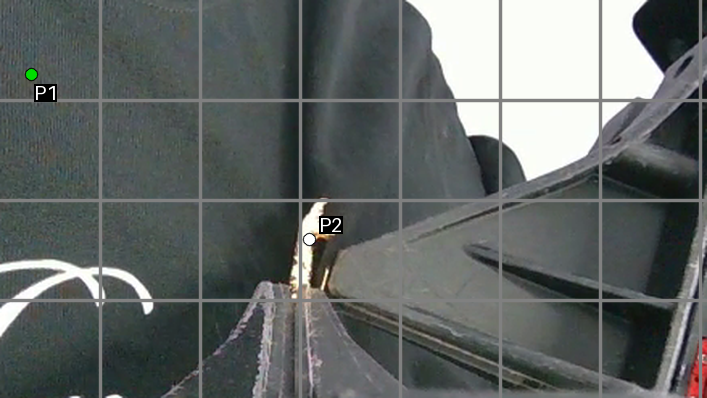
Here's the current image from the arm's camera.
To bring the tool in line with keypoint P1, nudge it left.
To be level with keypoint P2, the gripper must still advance 2.8 cm.
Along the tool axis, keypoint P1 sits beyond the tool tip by 1.9 cm.
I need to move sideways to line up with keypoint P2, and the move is 0.5 cm right.
